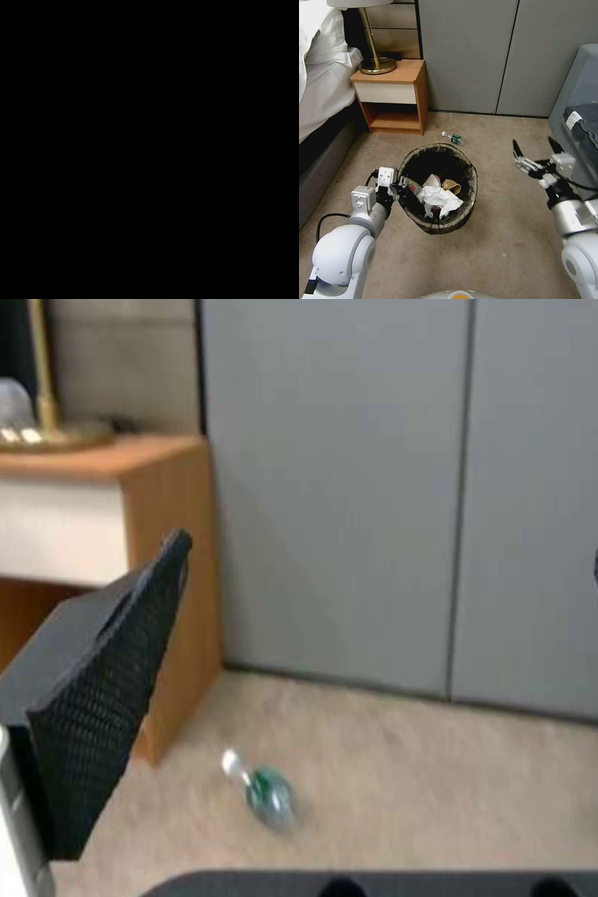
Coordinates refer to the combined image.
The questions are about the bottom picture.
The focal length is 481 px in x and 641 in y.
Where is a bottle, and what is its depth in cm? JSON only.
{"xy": [264, 793], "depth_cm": 74.3}
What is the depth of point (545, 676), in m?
0.988
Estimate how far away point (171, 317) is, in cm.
97.5
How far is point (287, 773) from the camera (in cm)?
86.3
